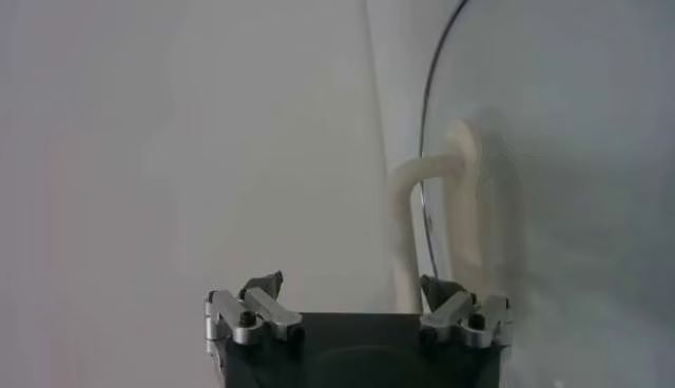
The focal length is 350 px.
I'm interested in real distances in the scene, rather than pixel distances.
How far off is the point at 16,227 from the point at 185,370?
324 mm

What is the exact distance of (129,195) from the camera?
493 millimetres

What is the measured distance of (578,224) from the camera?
140mm

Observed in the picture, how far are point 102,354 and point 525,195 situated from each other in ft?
2.117

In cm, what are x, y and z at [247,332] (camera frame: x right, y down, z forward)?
(-3.7, 5.5, 13.9)

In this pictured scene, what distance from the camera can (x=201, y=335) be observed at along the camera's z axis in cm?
54.5

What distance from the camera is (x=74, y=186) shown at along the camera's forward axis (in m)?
0.485

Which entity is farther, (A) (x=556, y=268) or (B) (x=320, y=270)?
(B) (x=320, y=270)

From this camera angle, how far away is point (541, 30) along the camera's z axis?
0.143m

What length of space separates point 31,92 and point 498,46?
56.6 cm

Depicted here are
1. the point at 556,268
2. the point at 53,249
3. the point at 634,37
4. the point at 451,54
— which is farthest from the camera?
the point at 53,249

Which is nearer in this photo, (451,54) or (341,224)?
(451,54)

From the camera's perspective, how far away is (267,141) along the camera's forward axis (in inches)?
19.20

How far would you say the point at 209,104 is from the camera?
474 mm

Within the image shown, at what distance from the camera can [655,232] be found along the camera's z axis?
0.363ft

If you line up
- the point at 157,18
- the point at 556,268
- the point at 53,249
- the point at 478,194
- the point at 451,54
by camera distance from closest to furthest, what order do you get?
the point at 556,268 < the point at 478,194 < the point at 451,54 < the point at 157,18 < the point at 53,249

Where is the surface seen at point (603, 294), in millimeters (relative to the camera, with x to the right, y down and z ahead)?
(102, 38, 133)

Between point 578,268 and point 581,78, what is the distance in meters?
0.076

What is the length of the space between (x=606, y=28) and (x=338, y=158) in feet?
1.288

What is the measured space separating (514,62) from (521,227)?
81 millimetres

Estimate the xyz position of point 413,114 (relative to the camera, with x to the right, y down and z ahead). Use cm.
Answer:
(7.2, -7.8, 33.4)

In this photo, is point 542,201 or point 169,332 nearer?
point 542,201

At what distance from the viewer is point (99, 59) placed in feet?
1.487
